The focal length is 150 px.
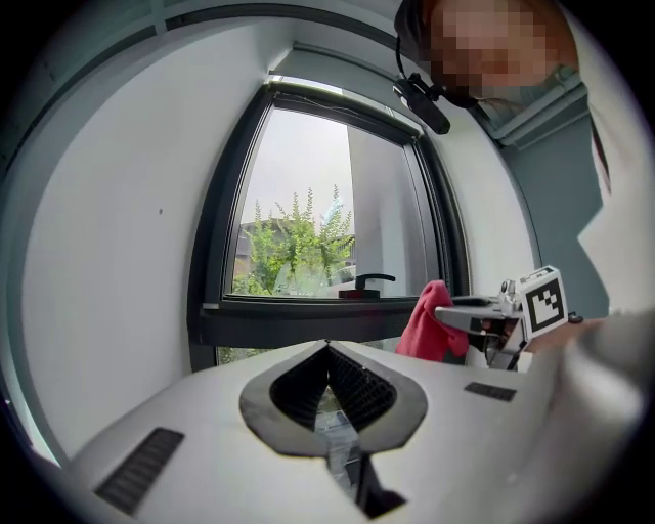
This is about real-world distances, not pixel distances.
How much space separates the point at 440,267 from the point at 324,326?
1.517 feet

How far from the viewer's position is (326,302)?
13.35 inches

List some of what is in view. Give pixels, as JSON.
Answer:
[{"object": "window", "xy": [306, 225]}]

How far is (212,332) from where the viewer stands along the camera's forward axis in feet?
0.807

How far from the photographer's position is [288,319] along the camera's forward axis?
0.294 meters

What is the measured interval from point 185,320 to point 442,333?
0.419m

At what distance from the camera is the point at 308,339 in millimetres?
302

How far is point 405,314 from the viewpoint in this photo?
1.235ft

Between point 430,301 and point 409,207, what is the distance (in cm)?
56.7

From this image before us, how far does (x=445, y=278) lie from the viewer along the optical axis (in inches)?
18.26

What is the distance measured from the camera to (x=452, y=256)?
1.533 ft

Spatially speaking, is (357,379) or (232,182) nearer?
(357,379)

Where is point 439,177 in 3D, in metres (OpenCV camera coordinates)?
(0.474, -0.355, 0.509)

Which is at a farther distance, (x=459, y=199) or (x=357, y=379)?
(x=459, y=199)

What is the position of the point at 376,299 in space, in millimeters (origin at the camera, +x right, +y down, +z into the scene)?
(128, 93, 376)

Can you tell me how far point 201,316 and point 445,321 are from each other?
1.378ft

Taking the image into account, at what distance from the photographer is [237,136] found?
0.977 ft

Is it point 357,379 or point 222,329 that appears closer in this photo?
point 357,379
